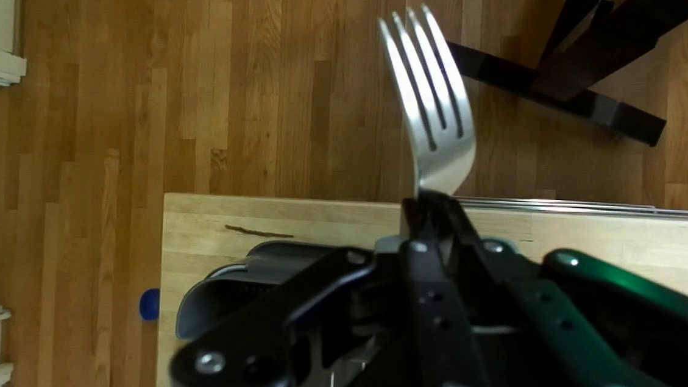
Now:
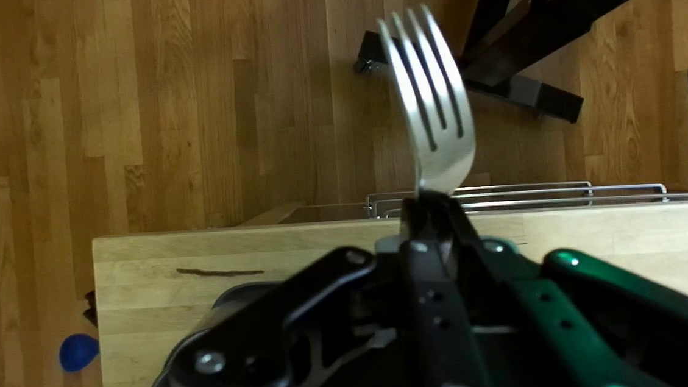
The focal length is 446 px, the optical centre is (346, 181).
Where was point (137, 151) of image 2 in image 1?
[223, 137]
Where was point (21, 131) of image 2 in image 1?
[132, 112]
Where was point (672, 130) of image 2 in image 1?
out of view
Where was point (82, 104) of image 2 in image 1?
[183, 92]
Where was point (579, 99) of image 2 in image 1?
[661, 122]
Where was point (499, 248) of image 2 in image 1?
on the gripper
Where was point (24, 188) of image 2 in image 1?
[129, 160]
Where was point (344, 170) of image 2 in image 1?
[407, 173]
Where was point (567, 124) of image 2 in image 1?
[646, 147]
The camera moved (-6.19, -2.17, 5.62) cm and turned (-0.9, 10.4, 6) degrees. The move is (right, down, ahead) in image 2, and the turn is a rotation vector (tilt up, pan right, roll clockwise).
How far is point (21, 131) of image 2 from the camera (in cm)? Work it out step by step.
In image 1: (132, 112)
Lens distortion: small
Corrected for the turn = (132, 112) rotated by (0.9, -10.4, -6) degrees = (13, 126)
Shift in x = 13 - 21 = -8 px, too small to triangulate
Depth by eye ≈ 132.9 cm
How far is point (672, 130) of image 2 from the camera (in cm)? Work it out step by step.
In image 1: out of view, so can't triangulate
Depth by eye ≈ 131.2 cm
